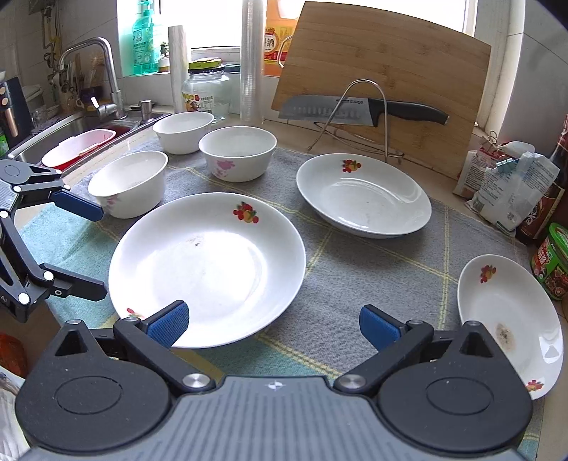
Locate the sink and estimate the distance from the camera (centimeters).
(x=78, y=126), 75 cm
How long would a straight line from the spot at pixel (x=131, y=302) to the spot at pixel (x=253, y=239) be? [centimeters] Round it.
14
the depth at the spot at pixel (x=205, y=251)? [centimeters] Round it.
26
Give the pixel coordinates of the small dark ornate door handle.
Not in frame.
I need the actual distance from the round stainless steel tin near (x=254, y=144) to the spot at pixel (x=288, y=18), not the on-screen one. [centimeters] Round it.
No round stainless steel tin in this image.
Can you see a large plate? Reply YES or NO.
YES.
